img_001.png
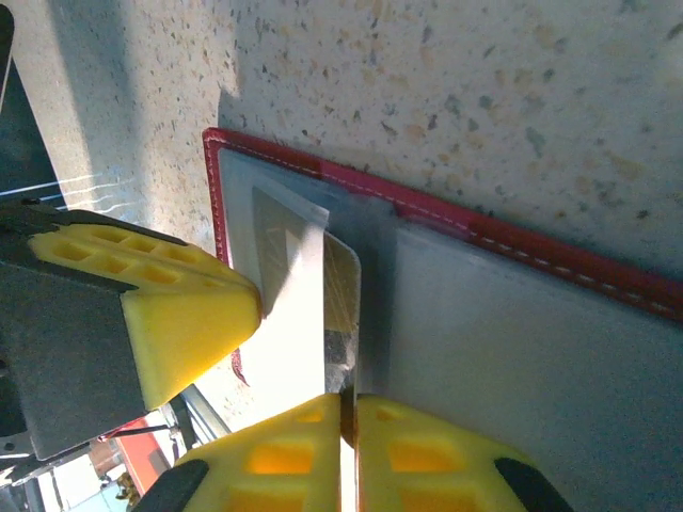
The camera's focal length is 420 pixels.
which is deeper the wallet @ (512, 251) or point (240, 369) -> point (240, 369)
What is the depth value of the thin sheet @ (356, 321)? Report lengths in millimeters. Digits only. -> 90
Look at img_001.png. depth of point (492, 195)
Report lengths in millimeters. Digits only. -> 68
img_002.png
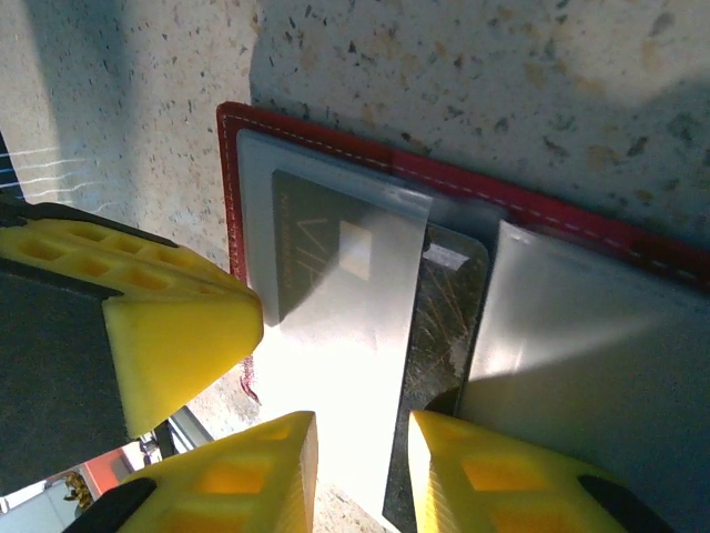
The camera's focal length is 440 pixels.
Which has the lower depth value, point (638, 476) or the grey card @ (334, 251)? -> point (638, 476)
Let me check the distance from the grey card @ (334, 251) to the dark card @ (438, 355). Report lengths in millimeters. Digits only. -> 31
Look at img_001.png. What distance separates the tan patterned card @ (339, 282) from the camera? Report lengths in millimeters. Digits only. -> 92
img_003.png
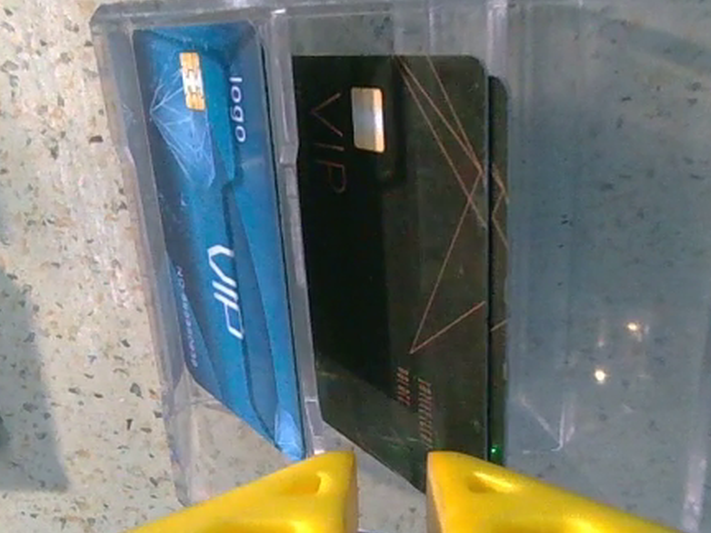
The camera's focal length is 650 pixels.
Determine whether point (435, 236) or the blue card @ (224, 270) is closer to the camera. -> point (435, 236)
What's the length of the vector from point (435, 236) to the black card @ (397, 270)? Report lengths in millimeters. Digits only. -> 13
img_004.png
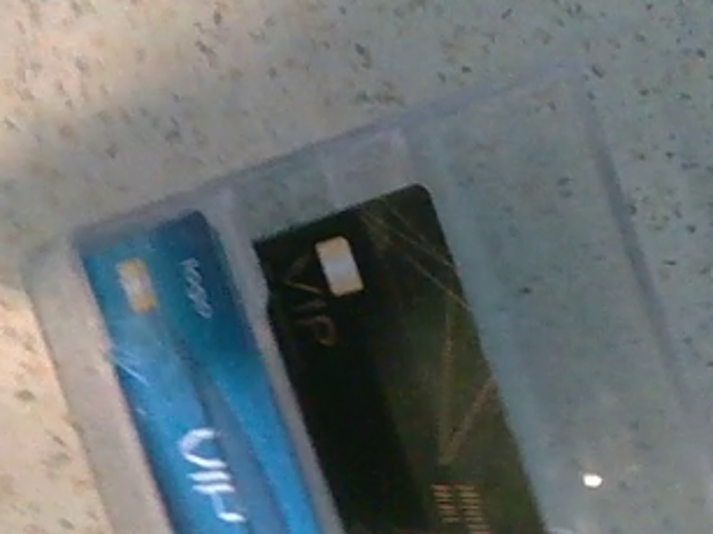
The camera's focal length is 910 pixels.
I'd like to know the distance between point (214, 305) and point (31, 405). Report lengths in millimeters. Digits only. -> 67
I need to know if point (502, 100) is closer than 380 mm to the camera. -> yes
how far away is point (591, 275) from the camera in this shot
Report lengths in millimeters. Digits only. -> 237
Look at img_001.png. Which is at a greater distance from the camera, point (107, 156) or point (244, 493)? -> point (107, 156)
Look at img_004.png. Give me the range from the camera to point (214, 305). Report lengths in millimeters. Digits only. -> 179
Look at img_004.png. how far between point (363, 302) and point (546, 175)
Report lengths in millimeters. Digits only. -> 78
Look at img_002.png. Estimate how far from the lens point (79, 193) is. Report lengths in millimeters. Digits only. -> 290
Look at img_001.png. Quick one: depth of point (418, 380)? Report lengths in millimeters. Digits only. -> 90
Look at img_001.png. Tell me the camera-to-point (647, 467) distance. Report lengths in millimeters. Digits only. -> 61
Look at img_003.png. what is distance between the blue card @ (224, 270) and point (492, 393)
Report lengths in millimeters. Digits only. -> 61
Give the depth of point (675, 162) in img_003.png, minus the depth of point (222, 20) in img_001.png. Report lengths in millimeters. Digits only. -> 36
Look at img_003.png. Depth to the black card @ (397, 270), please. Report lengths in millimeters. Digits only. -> 117
